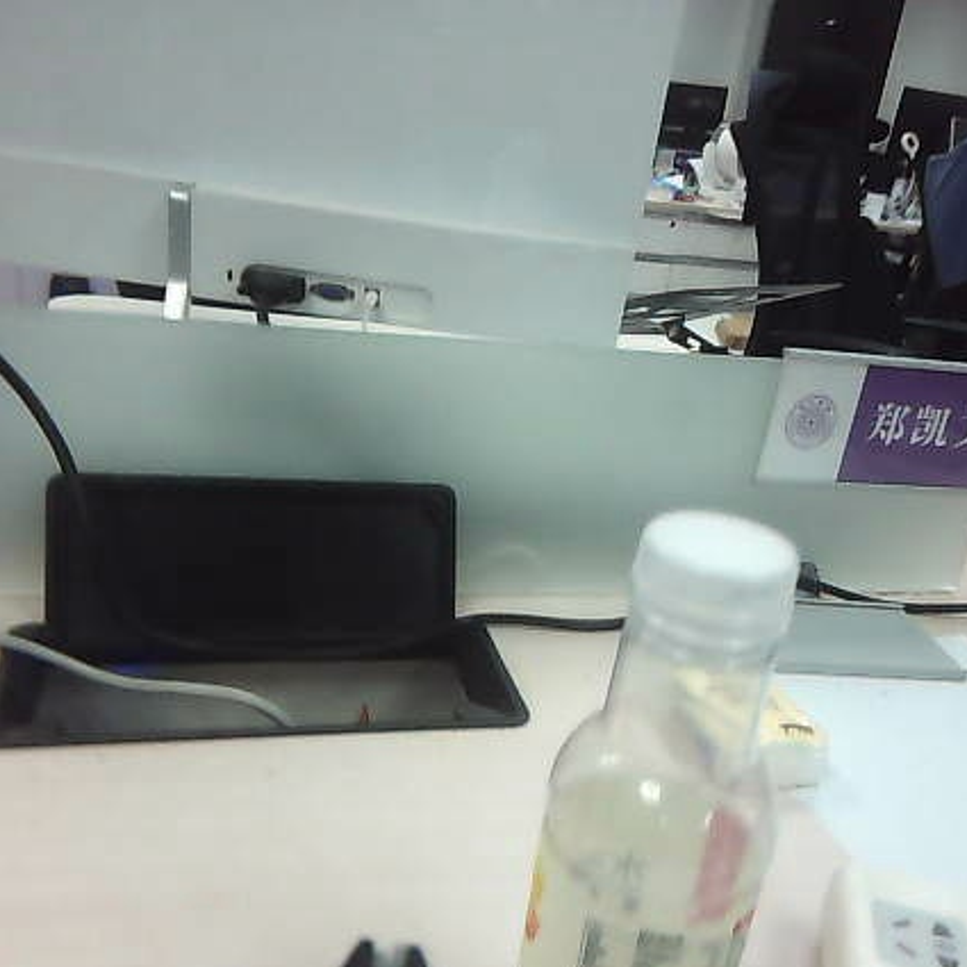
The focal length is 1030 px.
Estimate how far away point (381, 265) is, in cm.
71.5
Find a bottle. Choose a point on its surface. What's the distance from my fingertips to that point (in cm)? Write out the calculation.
Where the fingertips would meet: at (387, 963), depth ≈ 9.5 cm
Bottle: at (658, 817), depth ≈ 26.6 cm
Ahead = object depth - fingertip depth = 26.6 - 9.5 = 17.1 cm
Right of the fingertips ≈ 5.3 cm
Down from the fingertips ≈ 3.1 cm
Straight-line distance = sqrt(ahead^2 + right^2 + down^2) = sqrt(17.1^2 + 5.3^2 + 3.1^2) = 18.2 cm
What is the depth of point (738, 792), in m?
0.269
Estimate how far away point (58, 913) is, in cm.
38.9
